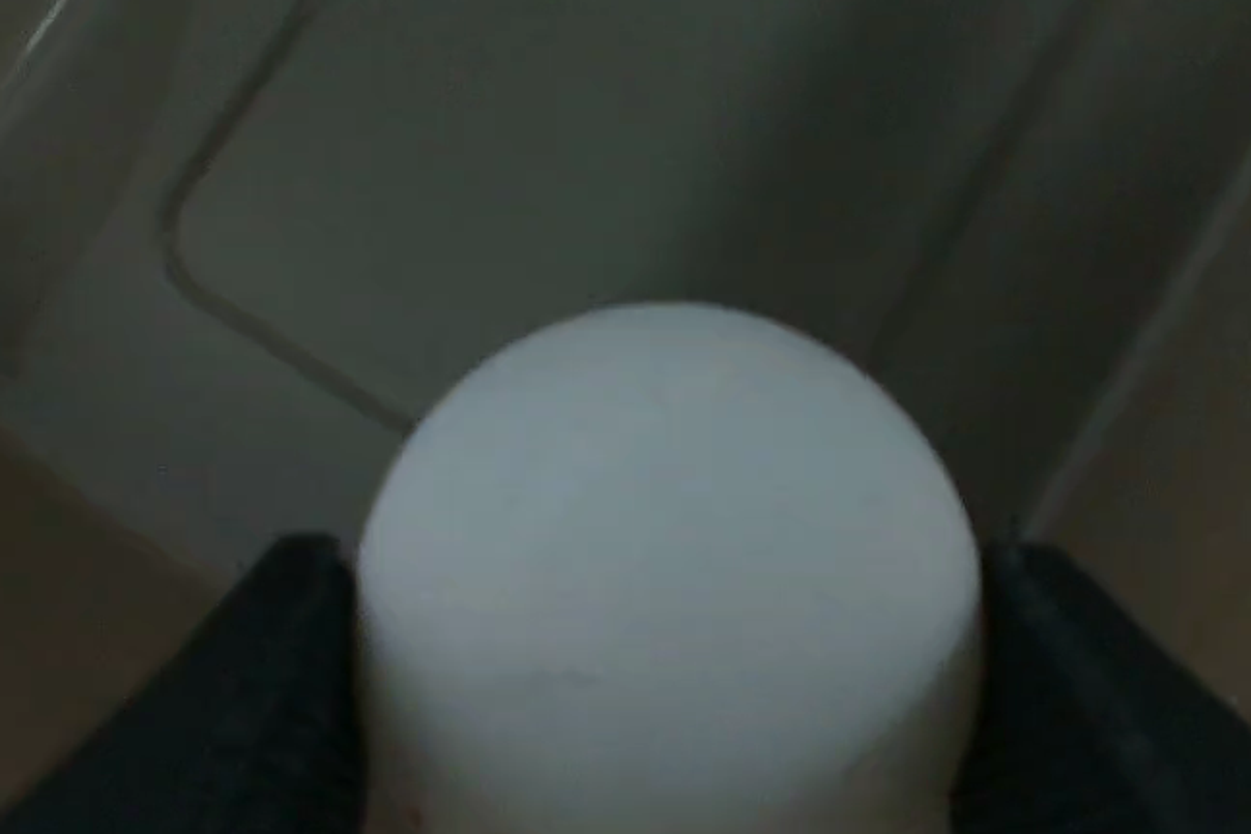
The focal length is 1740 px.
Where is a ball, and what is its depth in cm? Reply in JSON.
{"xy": [673, 558], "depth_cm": 9.7}
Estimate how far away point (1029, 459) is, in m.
0.246
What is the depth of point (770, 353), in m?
0.106
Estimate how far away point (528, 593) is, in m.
0.098
